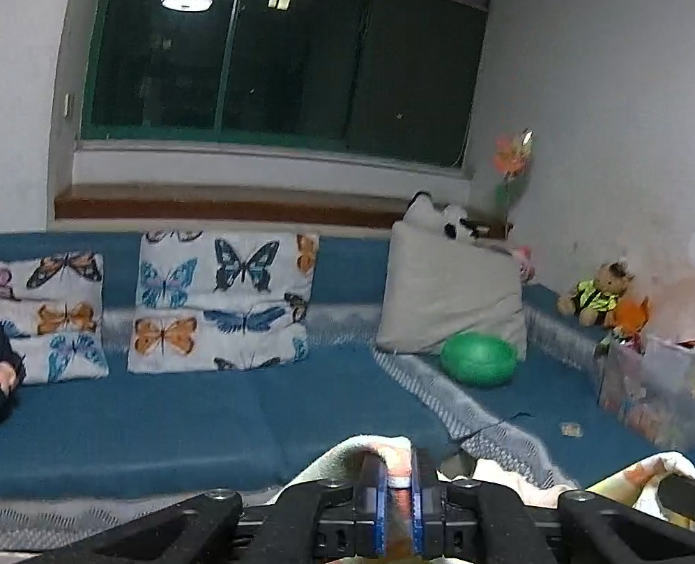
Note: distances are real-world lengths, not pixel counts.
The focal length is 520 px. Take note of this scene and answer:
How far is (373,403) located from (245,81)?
1.723m

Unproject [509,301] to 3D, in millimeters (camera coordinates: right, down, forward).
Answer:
(635, 70, 1976)

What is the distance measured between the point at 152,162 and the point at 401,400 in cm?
154.4

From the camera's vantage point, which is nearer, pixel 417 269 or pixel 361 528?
pixel 361 528

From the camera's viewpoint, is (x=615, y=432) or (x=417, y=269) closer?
(x=615, y=432)

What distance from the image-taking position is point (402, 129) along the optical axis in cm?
270.5

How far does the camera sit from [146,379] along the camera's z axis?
1.466m

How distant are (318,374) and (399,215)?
892 millimetres

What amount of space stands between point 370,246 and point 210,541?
73.18 inches

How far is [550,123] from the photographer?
7.229ft

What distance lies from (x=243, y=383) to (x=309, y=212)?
0.820m

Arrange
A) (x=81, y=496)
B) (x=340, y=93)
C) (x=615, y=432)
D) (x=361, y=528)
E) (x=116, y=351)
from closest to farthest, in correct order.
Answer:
(x=361, y=528)
(x=81, y=496)
(x=615, y=432)
(x=116, y=351)
(x=340, y=93)

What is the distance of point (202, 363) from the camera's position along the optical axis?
62.40 inches

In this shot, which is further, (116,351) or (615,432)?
(116,351)

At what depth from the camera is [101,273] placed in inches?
61.78

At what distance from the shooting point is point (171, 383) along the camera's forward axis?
1.462 meters

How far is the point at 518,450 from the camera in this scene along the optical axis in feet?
4.167

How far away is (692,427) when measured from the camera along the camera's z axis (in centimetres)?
123.9

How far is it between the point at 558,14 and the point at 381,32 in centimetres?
90.8

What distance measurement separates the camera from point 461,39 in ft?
8.692

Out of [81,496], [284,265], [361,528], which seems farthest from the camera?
[284,265]

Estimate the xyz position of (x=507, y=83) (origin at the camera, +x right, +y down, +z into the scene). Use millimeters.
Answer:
(810, -1057, 2490)

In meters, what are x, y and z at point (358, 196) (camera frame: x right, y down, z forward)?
(0.051, -0.421, 2.519)
